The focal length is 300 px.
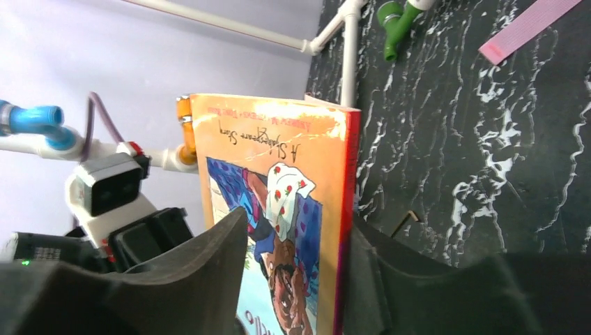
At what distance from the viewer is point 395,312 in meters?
0.063

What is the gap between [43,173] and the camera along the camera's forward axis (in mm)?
687

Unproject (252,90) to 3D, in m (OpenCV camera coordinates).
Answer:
(-0.120, -0.221, 0.832)

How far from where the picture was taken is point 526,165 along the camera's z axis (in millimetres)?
286

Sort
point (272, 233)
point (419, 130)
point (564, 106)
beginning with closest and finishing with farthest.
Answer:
1. point (272, 233)
2. point (564, 106)
3. point (419, 130)

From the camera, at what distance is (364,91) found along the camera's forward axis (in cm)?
56.8

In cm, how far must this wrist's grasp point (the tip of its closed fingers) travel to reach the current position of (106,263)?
17.9

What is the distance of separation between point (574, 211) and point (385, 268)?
10.81 inches

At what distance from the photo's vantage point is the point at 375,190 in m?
0.496

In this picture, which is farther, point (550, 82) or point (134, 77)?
point (134, 77)

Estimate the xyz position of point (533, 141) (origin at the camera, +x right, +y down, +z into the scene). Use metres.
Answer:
(0.225, -0.028, 0.283)

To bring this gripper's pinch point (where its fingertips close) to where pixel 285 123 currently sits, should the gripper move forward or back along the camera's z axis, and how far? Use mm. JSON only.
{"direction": "back", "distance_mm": 27}

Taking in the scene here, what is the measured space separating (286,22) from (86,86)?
528 millimetres

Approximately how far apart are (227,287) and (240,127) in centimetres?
7.8

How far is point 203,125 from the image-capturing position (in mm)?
182

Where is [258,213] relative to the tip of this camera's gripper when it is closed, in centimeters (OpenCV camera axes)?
(-1.7, 0.2, 0.4)

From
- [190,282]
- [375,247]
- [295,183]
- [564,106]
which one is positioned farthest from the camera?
[564,106]

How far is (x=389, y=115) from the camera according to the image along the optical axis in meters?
0.488

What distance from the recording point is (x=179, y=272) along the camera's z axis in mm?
67

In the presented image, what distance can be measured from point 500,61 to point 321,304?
0.336 m

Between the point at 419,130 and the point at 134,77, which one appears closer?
the point at 419,130

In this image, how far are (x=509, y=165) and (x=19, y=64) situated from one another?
920 mm

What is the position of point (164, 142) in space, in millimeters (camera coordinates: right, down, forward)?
(-340, -74, 776)

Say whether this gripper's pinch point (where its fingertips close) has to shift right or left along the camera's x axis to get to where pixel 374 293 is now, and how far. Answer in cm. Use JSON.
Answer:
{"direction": "right", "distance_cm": 2.2}

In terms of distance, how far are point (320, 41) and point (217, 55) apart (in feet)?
0.888

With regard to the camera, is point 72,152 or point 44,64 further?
point 44,64

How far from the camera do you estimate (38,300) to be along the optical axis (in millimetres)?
32
